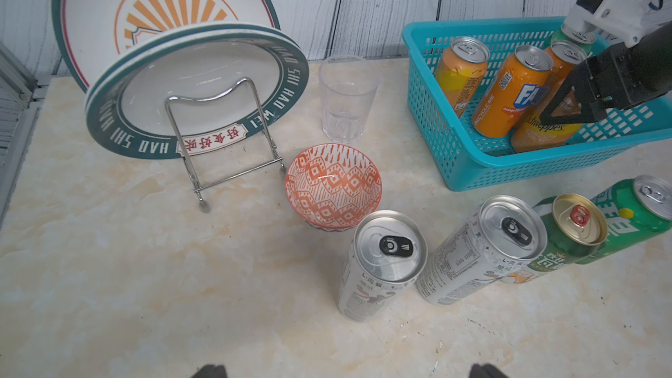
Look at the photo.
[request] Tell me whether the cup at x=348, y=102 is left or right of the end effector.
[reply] Right
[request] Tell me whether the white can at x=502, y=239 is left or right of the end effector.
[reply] Right
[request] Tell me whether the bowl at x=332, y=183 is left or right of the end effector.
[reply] Left
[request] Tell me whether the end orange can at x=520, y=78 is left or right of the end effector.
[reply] Right
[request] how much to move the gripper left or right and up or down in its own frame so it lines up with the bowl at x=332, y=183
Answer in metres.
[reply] Left: 0.01 metres / down: 0.03 metres
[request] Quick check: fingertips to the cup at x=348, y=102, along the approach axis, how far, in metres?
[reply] 0.31 metres
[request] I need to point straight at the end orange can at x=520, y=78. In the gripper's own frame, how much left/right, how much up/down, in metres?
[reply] Right: 0.24 metres / up: 0.09 metres
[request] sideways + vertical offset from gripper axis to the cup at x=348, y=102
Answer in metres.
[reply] Right: 0.01 metres / up: 0.06 metres
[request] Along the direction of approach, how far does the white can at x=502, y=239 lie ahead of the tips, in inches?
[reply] 4 inches
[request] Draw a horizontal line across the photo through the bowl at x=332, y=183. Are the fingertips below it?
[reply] Yes
